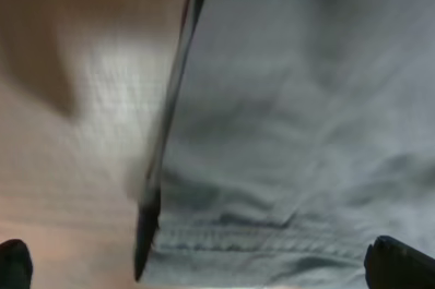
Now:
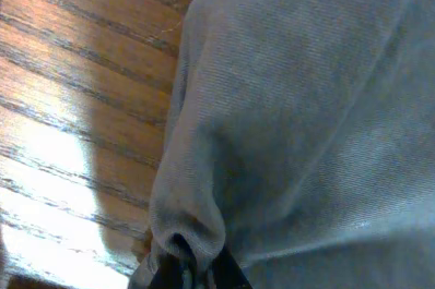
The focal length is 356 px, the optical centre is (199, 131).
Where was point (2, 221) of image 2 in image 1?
out of view
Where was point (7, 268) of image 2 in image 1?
out of view
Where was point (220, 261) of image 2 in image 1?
on the gripper
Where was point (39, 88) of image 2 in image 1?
out of view
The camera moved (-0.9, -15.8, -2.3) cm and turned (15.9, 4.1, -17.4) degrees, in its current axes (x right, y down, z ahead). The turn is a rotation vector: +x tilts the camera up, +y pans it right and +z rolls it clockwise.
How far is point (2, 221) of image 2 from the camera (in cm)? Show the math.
In image 1: out of view, so can't triangulate
Depth ≈ 9.8 cm
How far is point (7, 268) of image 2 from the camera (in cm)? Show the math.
In image 1: out of view, so can't triangulate
Depth ≈ 10.2 cm
